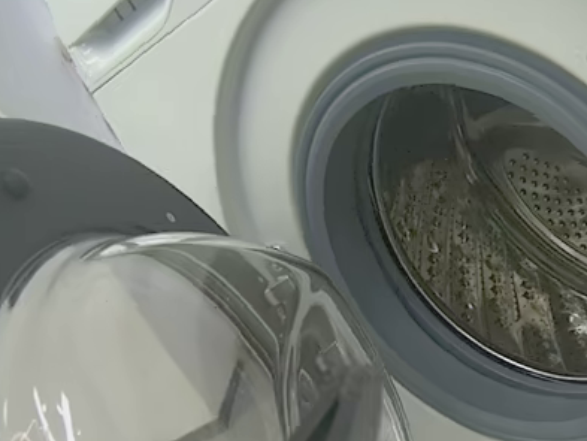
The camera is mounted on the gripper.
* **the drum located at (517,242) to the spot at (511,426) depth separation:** 19.7 centimetres.
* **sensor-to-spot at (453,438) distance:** 59.7 centimetres.
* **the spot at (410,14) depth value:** 43.0 centimetres.
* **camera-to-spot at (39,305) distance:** 37.2 centimetres.
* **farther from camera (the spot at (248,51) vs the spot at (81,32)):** The spot at (81,32).
